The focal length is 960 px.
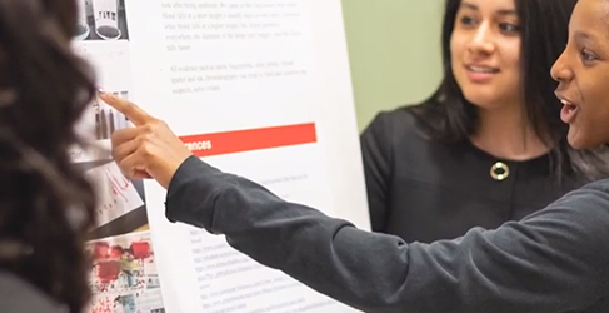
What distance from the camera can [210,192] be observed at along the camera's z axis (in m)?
1.21

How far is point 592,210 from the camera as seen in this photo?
118 cm

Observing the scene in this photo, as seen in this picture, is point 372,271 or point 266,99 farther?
point 266,99

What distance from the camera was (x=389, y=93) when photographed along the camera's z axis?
2.46 m

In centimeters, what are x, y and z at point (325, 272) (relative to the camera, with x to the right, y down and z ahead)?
(3, 14, 119)

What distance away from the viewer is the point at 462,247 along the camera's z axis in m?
1.21

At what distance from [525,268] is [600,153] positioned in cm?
76

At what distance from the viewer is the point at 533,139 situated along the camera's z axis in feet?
6.12

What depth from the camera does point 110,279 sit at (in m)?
1.44

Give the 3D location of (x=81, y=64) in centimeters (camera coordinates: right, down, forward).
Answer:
(-17, -7, 75)

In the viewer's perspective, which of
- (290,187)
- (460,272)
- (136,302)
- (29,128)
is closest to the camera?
(29,128)

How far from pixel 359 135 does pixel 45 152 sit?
1.33 metres

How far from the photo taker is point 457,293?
1.17 m

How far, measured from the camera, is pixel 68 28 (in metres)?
0.76

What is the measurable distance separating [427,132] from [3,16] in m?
1.30

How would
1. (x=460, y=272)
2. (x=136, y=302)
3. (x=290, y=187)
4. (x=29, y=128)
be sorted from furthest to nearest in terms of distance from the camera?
(x=290, y=187), (x=136, y=302), (x=460, y=272), (x=29, y=128)

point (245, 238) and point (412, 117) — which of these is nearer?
point (245, 238)

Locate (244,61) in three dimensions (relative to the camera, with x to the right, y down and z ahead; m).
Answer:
(-0.10, -0.16, 1.68)

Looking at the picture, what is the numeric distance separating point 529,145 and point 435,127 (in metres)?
0.19

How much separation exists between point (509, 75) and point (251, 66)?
0.51 metres

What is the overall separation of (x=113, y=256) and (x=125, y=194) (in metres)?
0.09

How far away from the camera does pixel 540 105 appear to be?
184cm

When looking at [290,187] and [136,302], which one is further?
[290,187]
